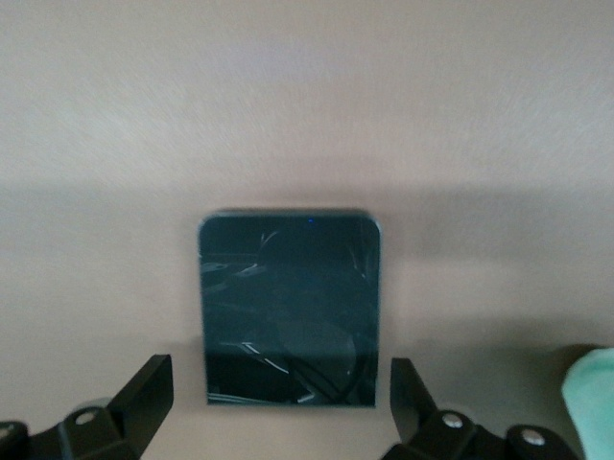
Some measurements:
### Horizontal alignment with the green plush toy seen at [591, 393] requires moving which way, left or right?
Right!

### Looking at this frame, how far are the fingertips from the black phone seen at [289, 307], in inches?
It's 1.1 in.

